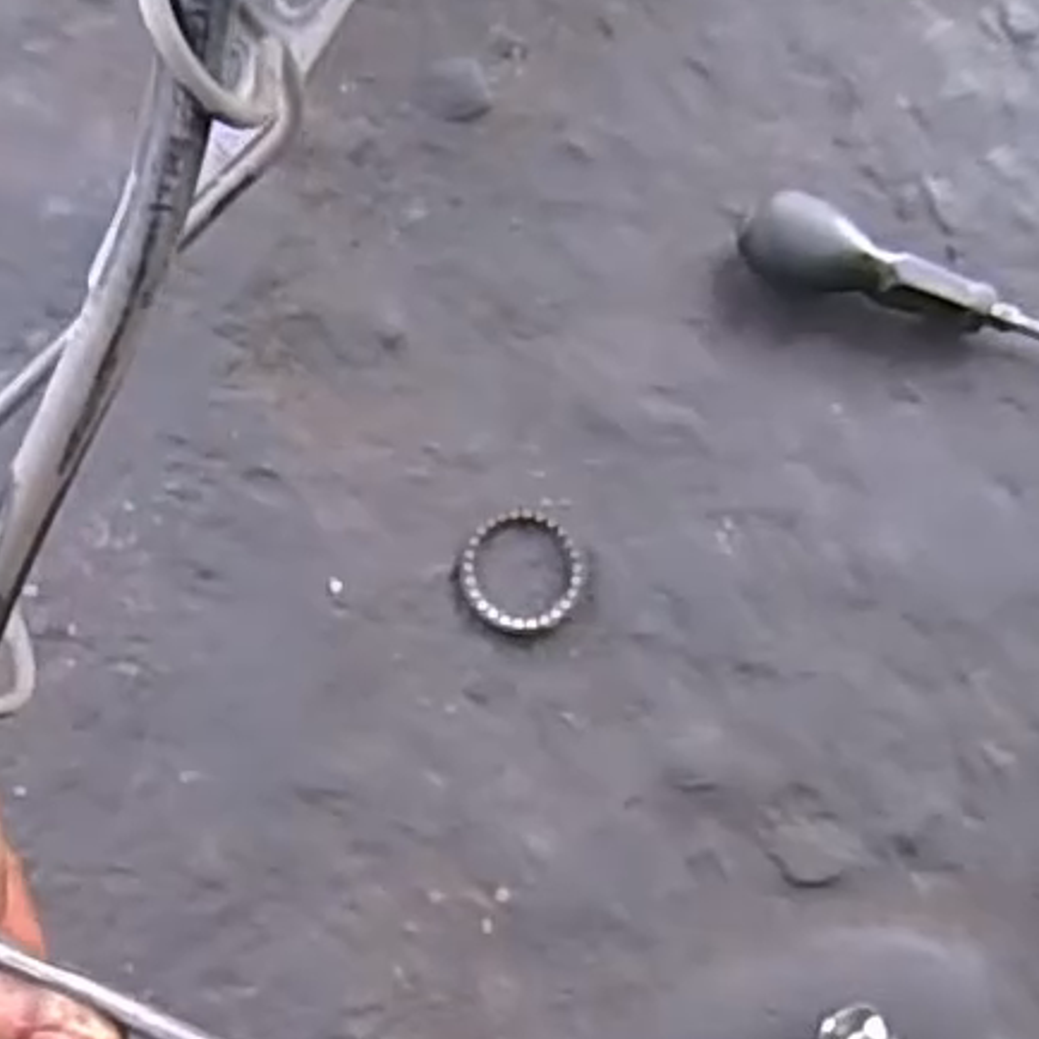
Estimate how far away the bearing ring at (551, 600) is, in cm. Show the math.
Edge pixels: (451, 576), (590, 576)
Physical span ≈ 5.5 cm
Span in the image = 590 - 451 = 139 px
Focal length ≈ 1390 px
Distance = focal length * physical span / span in the image = 1390 * 5.5 / 139 = 55.0 cm
